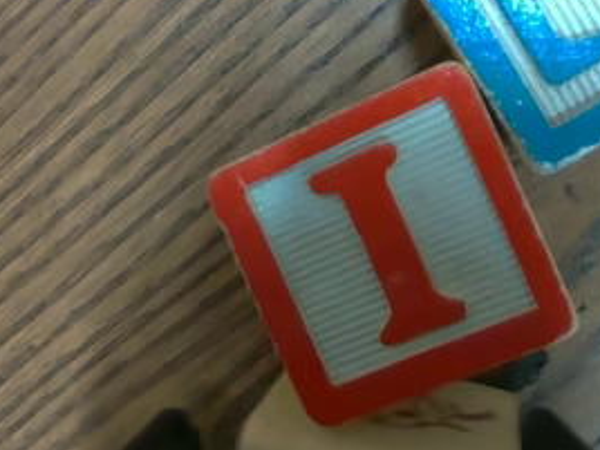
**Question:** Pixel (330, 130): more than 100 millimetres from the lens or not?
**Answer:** No

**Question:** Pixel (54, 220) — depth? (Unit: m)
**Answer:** 0.12 metres

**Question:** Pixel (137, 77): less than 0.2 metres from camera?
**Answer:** Yes

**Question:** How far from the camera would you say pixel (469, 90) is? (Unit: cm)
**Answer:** 7 centimetres

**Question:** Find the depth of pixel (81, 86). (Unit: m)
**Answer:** 0.11 metres

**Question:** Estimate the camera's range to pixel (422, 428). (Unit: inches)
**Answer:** 3 inches

